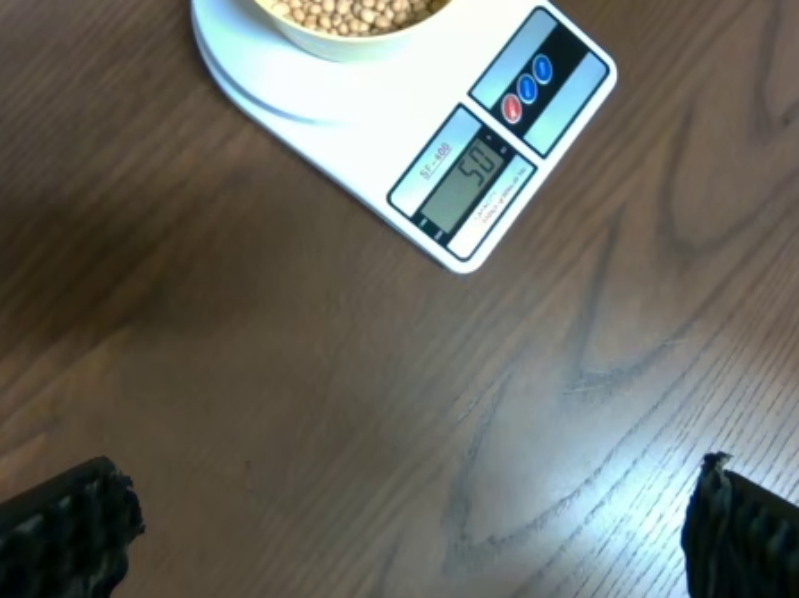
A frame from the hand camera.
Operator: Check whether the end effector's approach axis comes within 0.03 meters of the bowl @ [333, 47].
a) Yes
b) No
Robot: b) No
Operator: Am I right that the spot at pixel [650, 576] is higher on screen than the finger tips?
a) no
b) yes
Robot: a) no
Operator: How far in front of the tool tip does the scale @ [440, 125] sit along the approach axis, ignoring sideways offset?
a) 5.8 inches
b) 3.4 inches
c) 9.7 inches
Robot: c) 9.7 inches
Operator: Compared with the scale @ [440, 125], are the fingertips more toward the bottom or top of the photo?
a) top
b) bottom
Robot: b) bottom
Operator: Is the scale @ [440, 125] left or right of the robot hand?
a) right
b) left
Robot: a) right
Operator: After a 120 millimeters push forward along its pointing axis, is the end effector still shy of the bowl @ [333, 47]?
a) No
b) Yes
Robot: b) Yes
